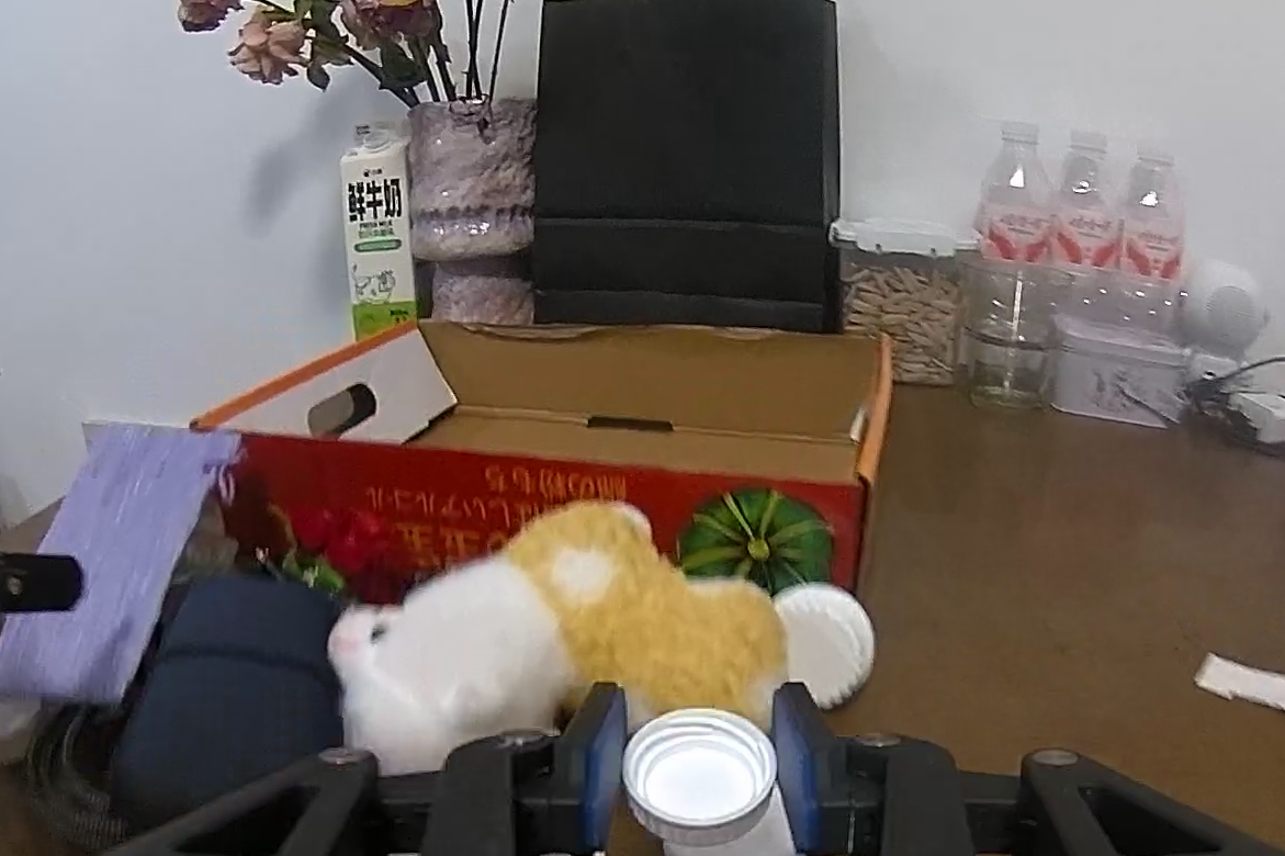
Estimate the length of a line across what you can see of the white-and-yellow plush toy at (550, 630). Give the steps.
True size: about 13.4 cm
Endpoints: (330, 659), (772, 601)
Apparent size = sqrt((772 - 330)^2 + (659 - 601)^2) = 446 px
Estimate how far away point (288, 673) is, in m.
0.239
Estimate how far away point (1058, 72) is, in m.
0.598
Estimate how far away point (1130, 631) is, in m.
0.319
